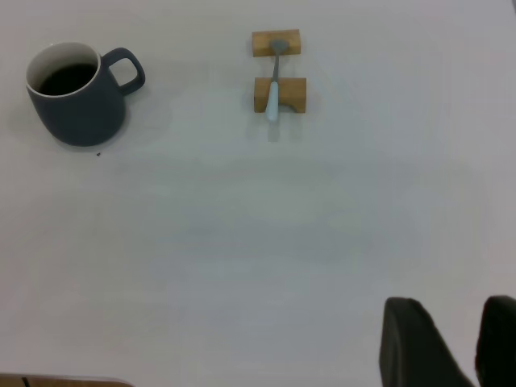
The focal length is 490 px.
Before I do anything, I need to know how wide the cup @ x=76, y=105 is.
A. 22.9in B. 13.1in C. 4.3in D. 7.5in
C.
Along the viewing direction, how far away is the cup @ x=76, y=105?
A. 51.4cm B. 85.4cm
A.
